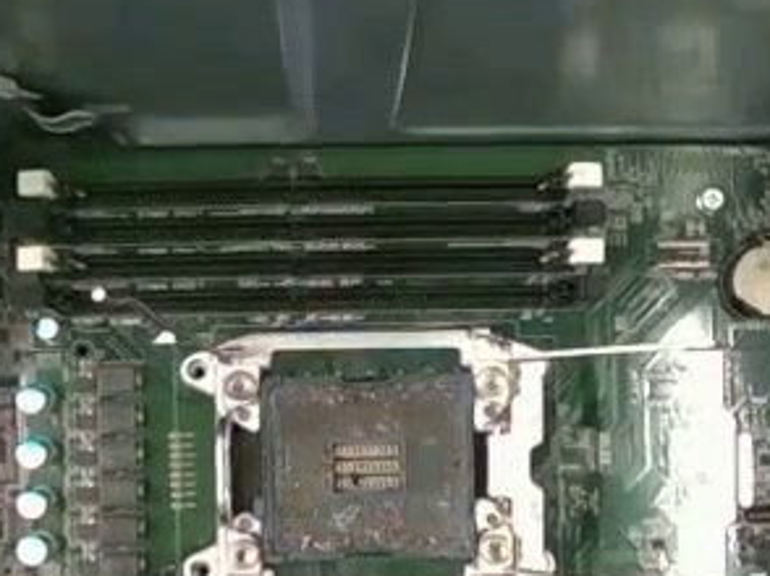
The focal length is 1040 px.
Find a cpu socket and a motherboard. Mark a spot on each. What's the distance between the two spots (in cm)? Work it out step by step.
Cpu socket: at (373, 454), depth ≈ 28.9 cm
Motherboard: at (187, 414), depth ≈ 29.0 cm
Offset in the image plane ≈ 5.3 cm
Depth offset = 29.0 - 28.9 = 0.1 cm
Straight-line distance = √(offset in the image plane² + depth offset²) = √(5.3² + 0.1²) = 5.3 cm
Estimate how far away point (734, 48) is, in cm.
23.1
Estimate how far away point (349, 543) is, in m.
0.288
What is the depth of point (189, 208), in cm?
29.1
